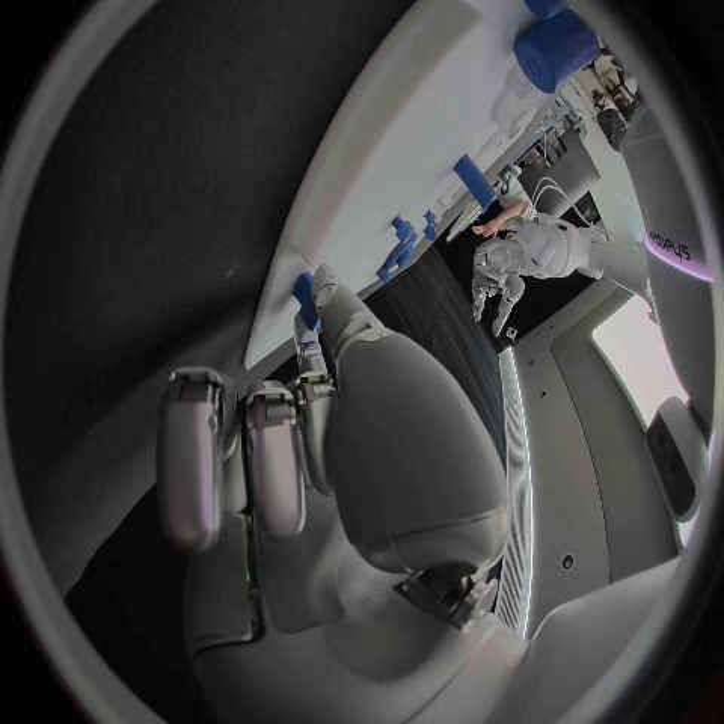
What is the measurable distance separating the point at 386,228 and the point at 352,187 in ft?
0.255

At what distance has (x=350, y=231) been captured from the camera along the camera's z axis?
0.307ft

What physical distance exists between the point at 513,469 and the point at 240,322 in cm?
212.0

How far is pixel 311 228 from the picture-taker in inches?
3.05

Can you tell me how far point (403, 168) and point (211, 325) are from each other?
0.113m

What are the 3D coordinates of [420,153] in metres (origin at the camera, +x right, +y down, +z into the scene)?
(0.030, -0.078, 0.074)

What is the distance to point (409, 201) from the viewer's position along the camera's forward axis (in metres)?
0.123

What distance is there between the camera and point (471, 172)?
0.115 metres

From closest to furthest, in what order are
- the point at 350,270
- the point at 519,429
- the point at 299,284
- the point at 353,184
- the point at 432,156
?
the point at 353,184 → the point at 432,156 → the point at 299,284 → the point at 350,270 → the point at 519,429

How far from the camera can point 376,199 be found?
8.6 cm

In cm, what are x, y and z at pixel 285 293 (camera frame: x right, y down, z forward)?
(-4.4, -3.5, 12.2)

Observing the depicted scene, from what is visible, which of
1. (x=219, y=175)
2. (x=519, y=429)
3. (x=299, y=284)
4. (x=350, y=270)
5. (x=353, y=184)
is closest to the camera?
(x=219, y=175)

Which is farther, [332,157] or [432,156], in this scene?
[432,156]

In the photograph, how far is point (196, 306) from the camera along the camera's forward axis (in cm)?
7.2

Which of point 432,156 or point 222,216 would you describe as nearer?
point 222,216

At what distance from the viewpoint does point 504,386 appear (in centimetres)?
225.3

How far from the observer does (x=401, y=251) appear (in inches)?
10.47

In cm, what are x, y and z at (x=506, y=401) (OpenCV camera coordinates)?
(183.0, 39.8, 207.5)

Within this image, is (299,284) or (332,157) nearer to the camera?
(332,157)

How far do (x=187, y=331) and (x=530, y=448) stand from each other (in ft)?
7.480

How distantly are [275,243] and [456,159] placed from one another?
5.32 inches

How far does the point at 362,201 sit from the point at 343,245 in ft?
0.080

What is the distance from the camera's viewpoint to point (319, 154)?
0.198 ft
